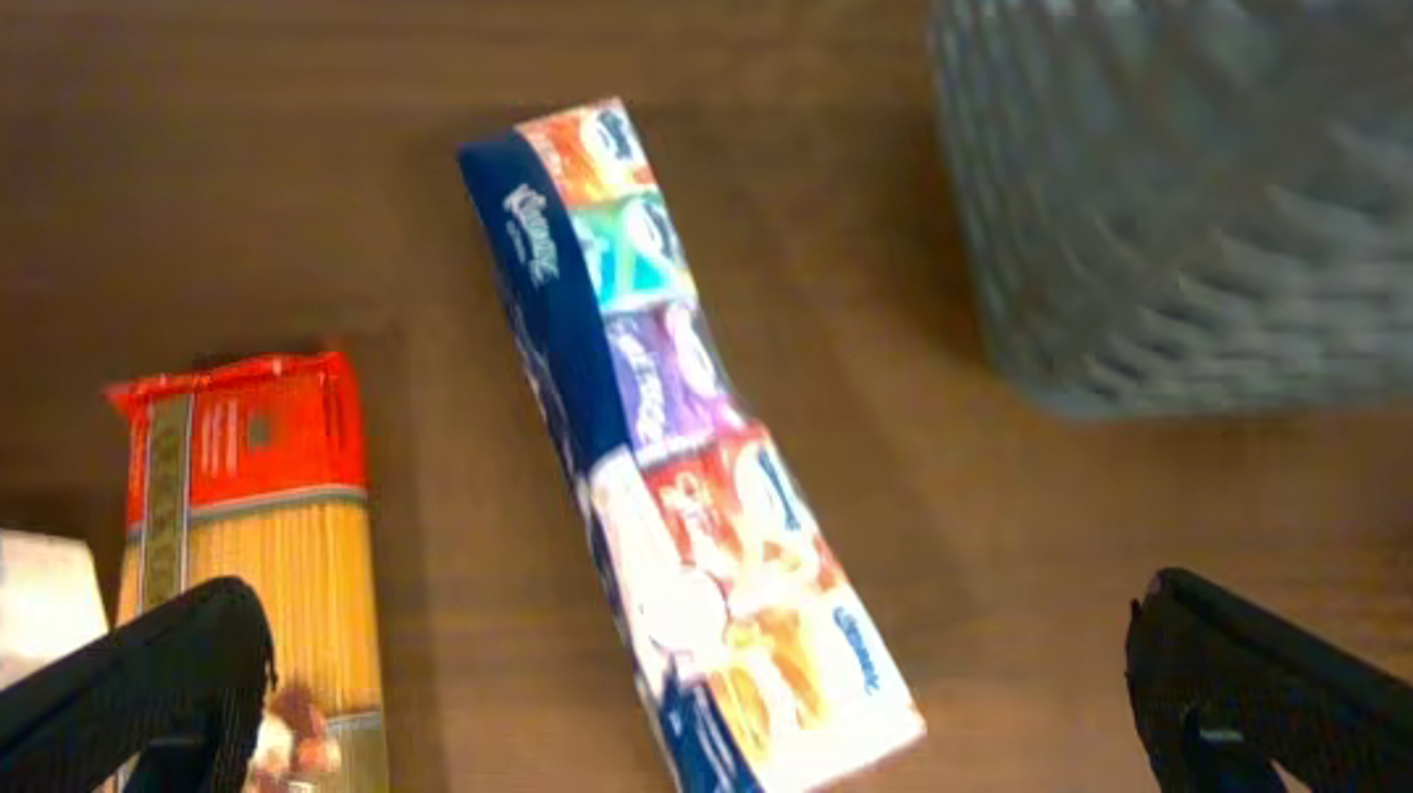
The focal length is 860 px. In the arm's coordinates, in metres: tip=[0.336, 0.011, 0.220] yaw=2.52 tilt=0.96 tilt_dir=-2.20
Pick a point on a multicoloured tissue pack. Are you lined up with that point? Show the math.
Multicoloured tissue pack: pixel (773, 689)
Where the gripper would land if lowered vertically: (704, 728)
Error right in the picture ≈ 0.020 m
Error up in the picture ≈ 0.010 m
Picture right, in the arm's axes = (cos(yaw), sin(yaw)) = (cos(2.52), sin(2.52)) = (-0.813, 0.582)
Picture up, in the arm's axes = (-sin(yaw), cos(yaw)) = (-0.582, -0.813)
Move = error right × picture right + error up × picture up = 0.020 × (-0.813, 0.582) + 0.010 × (-0.582, -0.813) = (-0.022, 0.004) m
Goal = tip + move = (0.336, 0.011) + (-0.022, 0.004) = (0.314, 0.015) m
Length of the move = √((-0.022)² + 0.004²) = 0.022 m
Lined up (within 0.02 m)? 0.022 ≥ 0.02, so no
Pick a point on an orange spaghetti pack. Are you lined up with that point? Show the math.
Orange spaghetti pack: pixel (248, 463)
Where the gripper would land if lowered vertically: (704, 728)
Error right in the picture ≈ -0.167 m
Error up in the picture ≈ 0.085 m
Picture right, in the arm's axes = (cos(yaw), sin(yaw)) = (cos(2.52), sin(2.52)) = (-0.813, 0.582)
Picture up, in the arm's axes = (-sin(yaw), cos(yaw)) = (-0.582, -0.813)
Move = error right × picture right + error up × picture up = -0.167 × (-0.813, 0.582) + 0.085 × (-0.582, -0.813) = (0.086, -0.166) m
Goal = tip + move = (0.336, 0.011) + (0.086, -0.166) = (0.422, -0.155) m
Length of the move = √(0.086² + (-0.166)²) = 0.187 m
Lined up (within 0.02 m)? 0.187 ≥ 0.02, so no
